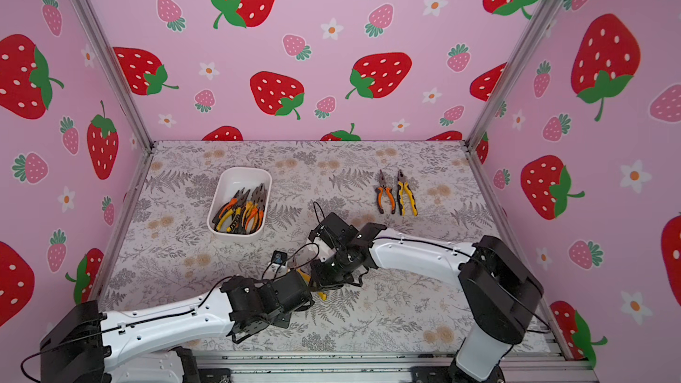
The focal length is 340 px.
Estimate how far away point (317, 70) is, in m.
1.053
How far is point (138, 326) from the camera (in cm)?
45.6
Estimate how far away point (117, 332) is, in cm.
43.9
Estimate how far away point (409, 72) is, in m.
1.059
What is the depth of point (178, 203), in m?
1.068
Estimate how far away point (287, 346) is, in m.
0.811
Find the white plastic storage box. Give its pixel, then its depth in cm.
(230, 180), 107.9 cm
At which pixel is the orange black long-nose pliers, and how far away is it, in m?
(383, 187), 1.094 m
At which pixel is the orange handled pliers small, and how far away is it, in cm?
(258, 211), 101.0 cm
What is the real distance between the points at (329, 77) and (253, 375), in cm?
84.7
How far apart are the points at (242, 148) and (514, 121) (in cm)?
88.2
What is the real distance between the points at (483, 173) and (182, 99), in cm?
107.4
